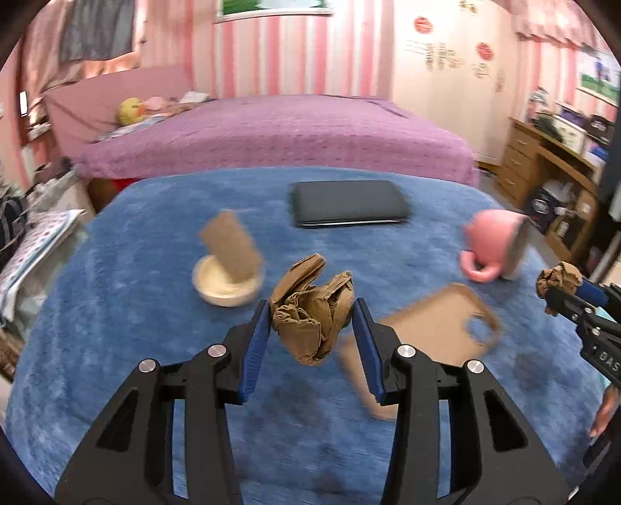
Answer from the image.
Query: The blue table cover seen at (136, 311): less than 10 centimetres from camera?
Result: no
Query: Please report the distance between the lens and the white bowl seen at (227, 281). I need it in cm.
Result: 20.7
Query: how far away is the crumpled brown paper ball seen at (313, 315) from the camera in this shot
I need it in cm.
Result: 11.2
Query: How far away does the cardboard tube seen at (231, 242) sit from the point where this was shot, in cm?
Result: 19.0
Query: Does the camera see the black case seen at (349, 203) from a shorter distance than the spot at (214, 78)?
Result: yes
